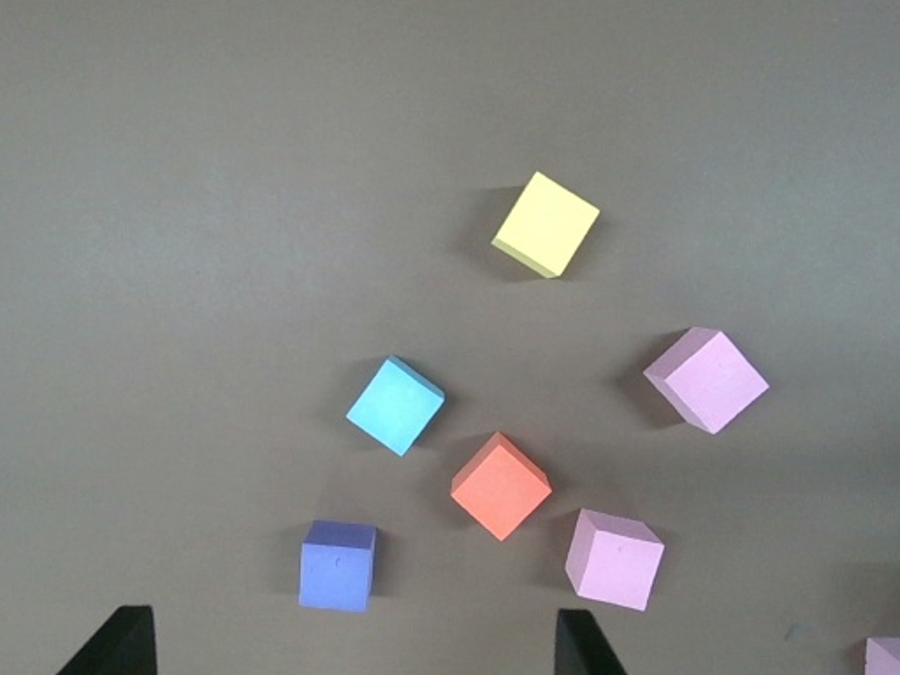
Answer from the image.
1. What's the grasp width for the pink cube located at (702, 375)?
2.6 inches
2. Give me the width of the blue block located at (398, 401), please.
2.3 inches
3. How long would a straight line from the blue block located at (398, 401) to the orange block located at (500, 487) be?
4.4 inches
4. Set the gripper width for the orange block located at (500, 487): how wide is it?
2.6 inches
